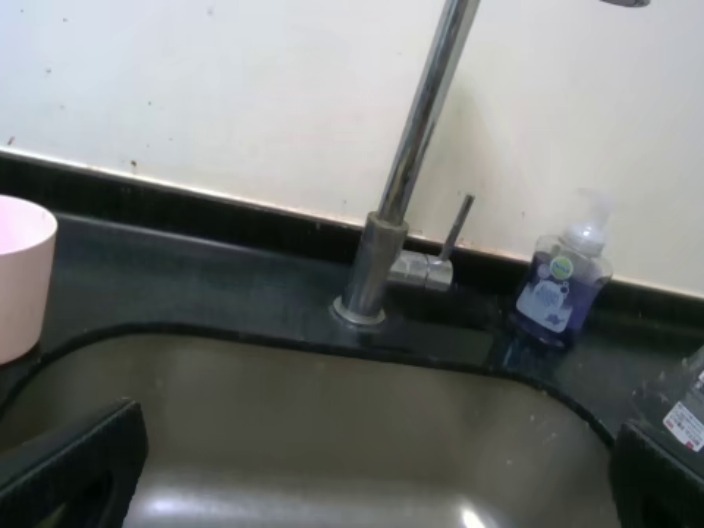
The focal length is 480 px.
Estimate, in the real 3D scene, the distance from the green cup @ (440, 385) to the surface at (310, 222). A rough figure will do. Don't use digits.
Not visible
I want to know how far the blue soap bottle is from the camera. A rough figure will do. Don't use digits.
Forty-seven centimetres
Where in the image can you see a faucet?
(402, 191)
